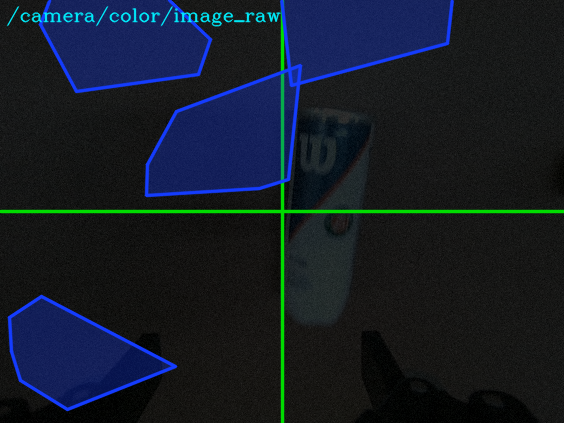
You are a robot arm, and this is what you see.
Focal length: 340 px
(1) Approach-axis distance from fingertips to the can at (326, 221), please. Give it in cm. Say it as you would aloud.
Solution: Fifteen centimetres
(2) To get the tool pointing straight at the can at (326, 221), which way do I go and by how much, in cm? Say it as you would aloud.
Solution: Five centimetres to the right / three centimetres up
